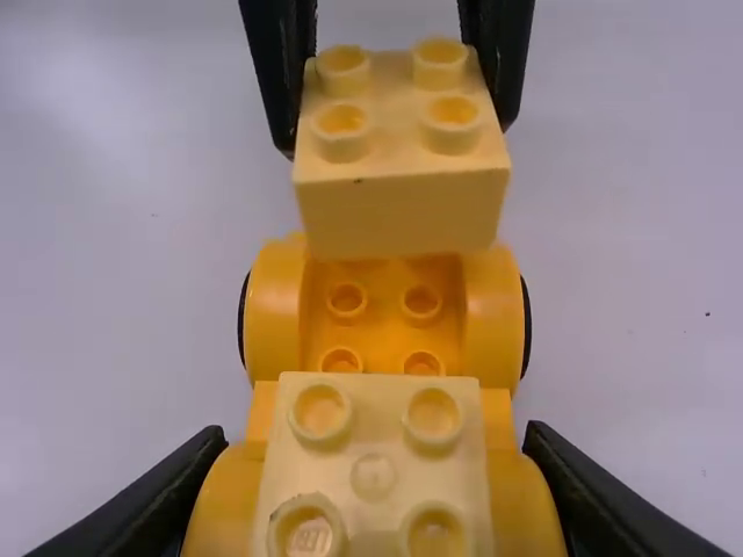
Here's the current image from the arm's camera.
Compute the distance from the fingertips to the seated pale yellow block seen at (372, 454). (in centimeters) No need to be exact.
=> Approx. 3 centimetres
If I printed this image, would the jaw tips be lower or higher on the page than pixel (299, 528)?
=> Higher
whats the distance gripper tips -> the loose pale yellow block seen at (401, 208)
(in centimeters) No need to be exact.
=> Approx. 5 centimetres
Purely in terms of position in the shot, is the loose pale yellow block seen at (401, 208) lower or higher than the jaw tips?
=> Higher
